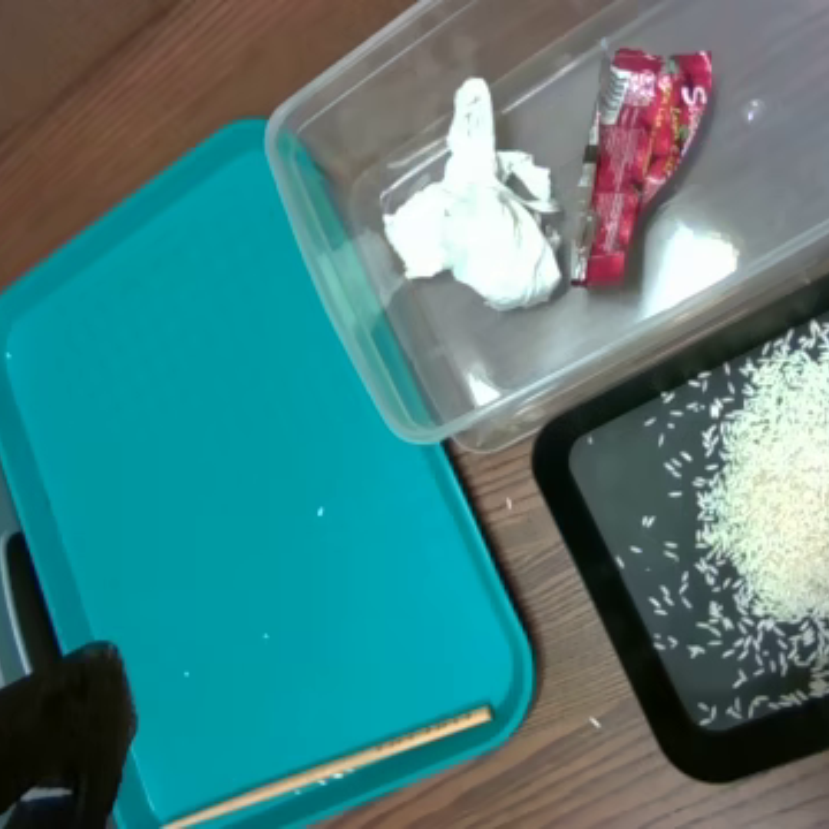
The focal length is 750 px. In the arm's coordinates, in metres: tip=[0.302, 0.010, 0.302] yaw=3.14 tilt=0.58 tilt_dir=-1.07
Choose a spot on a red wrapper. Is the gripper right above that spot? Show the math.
Red wrapper: pixel (629, 150)
Where the gripper would land: (666, 517)
Error right in the image ~ -0.013 m
Error up in the image ~ 0.186 m
Image right, in the arm's axes = (cos(yaw), sin(yaw)) = (cos(3.14), sin(3.14)) = (-1.000, 0.002)
Image up, in the arm's axes = (-sin(yaw), cos(yaw)) = (-0.002, -1.000)
Move = error right * image right + error up * image up = -0.013 * (-1.000, 0.002) + 0.186 * (-0.002, -1.000) = (0.013, -0.186) m
New position = tip + move = (0.302, 0.010) + (0.013, -0.186) = (0.315, -0.176) m
Distance to move = sqrt(0.013**2 + (-0.186)**2) = 0.186 m
Lined up (within 0.02 m)? 0.186 >= 0.02, so no
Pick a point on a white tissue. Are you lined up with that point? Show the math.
White tissue: pixel (473, 208)
Where the gripper would land: (666, 517)
Error right in the image ~ -0.093 m
Error up in the image ~ 0.161 m
Image right, in the arm's axes = (cos(yaw), sin(yaw)) = (cos(3.14), sin(3.14)) = (-1.000, 0.002)
Image up, in the arm's axes = (-sin(yaw), cos(yaw)) = (-0.002, -1.000)
Move = error right * image right + error up * image up = -0.093 * (-1.000, 0.002) + 0.161 * (-0.002, -1.000) = (0.093, -0.161) m
New position = tip + move = (0.302, 0.010) + (0.093, -0.161) = (0.395, -0.151) m
Distance to move = sqrt(0.093**2 + (-0.161)**2) = 0.186 m
Lined up (within 0.02 m)? 0.186 >= 0.02, so no
